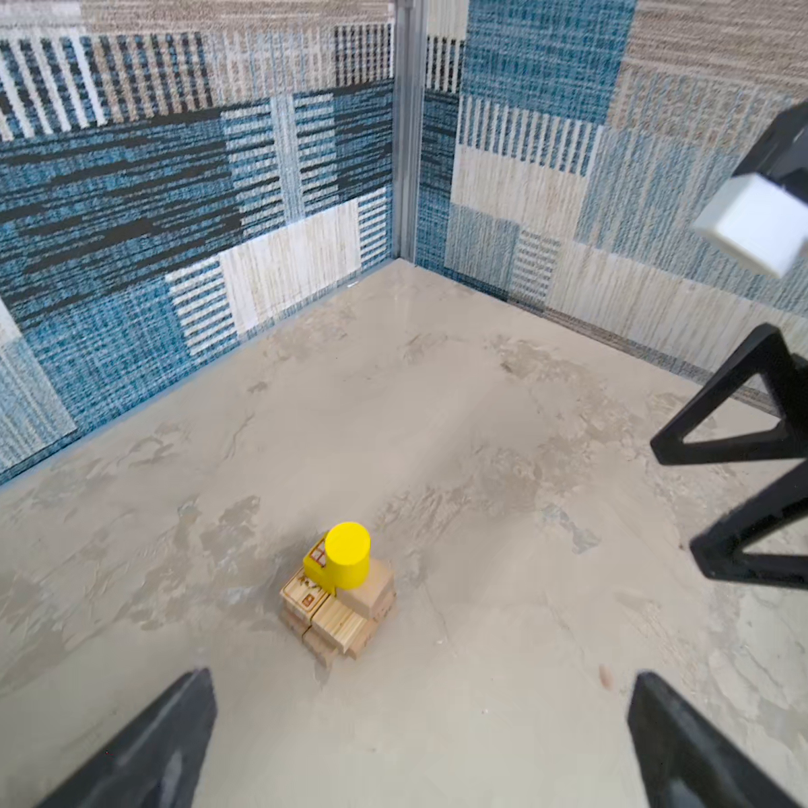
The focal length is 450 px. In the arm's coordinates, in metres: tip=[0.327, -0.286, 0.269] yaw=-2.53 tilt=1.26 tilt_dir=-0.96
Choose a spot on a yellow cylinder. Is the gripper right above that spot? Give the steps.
Yellow cylinder: at (347, 536)
Where the gripper would land: (405, 805)
Offset right in the picture: about -0.043 m
Offset up in the picture: about 0.120 m
Picture right, in the arm's axes = (cos(yaw), sin(yaw)) = (cos(-2.53), sin(-2.53)) = (-0.819, -0.574)
Picture up, in the arm's axes = (-sin(yaw), cos(yaw)) = (0.574, -0.819)
Move = offset right * picture right + offset up * picture up = -0.043 * (-0.819, -0.574) + 0.120 * (0.574, -0.819) = (0.104, -0.074) m
New position = tip + move = (0.327, -0.286) + (0.104, -0.074) = (0.431, -0.360) m
Distance to move = sqrt(0.104^2 + (-0.074)^2) = 0.128 m
Lined up (within 0.02 m)? 0.128 >= 0.02, so no
